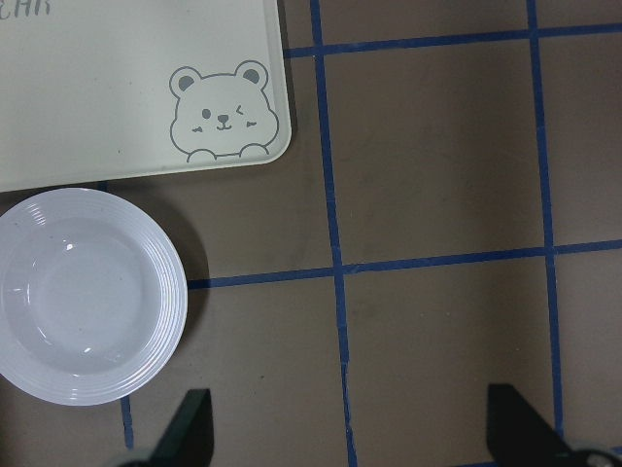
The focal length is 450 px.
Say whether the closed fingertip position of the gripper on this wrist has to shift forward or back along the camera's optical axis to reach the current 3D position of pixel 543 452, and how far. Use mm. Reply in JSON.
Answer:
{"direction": "back", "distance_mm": 49}

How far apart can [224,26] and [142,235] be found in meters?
0.235

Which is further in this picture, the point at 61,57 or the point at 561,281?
the point at 561,281

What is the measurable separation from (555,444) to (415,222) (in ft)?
1.295

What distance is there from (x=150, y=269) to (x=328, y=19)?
32.4cm

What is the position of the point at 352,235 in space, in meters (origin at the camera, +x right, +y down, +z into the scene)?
(0.043, 0.003, 0.496)

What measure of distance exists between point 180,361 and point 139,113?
0.272m

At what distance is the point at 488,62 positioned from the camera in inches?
19.26

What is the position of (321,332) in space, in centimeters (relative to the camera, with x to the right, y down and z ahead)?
(0.9, 10.9, 50.2)

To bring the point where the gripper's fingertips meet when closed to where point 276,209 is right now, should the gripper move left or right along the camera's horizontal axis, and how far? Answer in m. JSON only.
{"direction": "left", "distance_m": 0.052}

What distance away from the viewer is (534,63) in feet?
1.610

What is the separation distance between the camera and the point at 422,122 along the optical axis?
49.1 cm

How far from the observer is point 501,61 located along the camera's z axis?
489 millimetres

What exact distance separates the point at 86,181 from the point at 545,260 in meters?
0.509

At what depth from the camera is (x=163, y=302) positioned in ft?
1.547

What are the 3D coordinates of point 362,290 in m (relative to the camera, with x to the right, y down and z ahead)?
(0.055, 0.063, 0.500)

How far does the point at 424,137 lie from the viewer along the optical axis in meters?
0.492

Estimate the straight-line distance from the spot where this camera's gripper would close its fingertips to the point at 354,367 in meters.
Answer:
0.359

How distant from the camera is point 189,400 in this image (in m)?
0.136

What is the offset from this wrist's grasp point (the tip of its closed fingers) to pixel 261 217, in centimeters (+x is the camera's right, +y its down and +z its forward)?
(-6.7, -7.5, 33.2)

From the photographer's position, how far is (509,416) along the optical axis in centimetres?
13.0

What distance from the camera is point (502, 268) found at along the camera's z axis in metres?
0.503

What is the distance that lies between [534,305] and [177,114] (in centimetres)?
44.5

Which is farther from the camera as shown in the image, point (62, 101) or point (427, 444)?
point (427, 444)

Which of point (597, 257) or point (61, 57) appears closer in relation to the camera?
point (61, 57)
